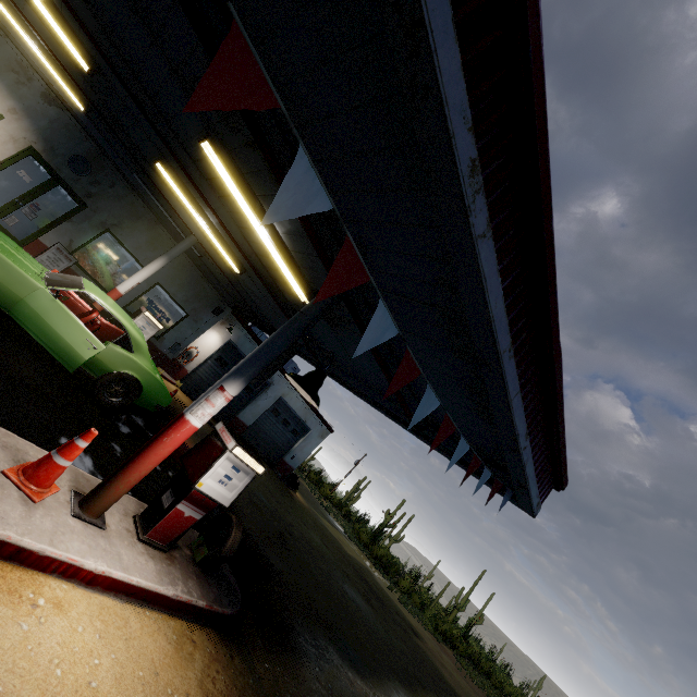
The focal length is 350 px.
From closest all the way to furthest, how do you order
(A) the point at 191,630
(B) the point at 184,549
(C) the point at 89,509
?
1. (C) the point at 89,509
2. (A) the point at 191,630
3. (B) the point at 184,549

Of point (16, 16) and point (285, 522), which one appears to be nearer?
point (16, 16)

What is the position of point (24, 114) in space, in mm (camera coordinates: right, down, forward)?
(-9268, -6682, 9969)

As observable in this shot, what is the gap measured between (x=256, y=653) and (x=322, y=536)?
48.5 feet

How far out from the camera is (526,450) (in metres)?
4.16

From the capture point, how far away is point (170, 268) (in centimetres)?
1340

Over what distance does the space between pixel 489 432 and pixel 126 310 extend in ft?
43.5

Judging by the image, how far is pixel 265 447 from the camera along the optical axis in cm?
2014

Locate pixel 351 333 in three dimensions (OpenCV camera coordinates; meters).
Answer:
(0.05, -0.28, 6.53)

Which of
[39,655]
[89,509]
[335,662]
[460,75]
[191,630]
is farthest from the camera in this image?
[335,662]

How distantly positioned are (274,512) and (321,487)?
114 ft

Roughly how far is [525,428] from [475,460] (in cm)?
66

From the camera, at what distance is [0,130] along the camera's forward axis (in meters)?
9.79

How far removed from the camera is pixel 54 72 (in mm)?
8703

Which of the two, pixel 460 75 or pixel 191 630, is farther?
pixel 191 630

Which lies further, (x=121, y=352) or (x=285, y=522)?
(x=285, y=522)

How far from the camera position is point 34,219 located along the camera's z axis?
10.8 meters

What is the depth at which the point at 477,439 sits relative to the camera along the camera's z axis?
558 centimetres

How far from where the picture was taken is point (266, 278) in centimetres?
778

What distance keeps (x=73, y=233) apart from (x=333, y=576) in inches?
572

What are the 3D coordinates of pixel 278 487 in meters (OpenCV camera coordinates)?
(-3.63, 7.18, 18.03)

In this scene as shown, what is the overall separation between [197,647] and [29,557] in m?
2.09

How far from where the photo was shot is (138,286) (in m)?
13.0
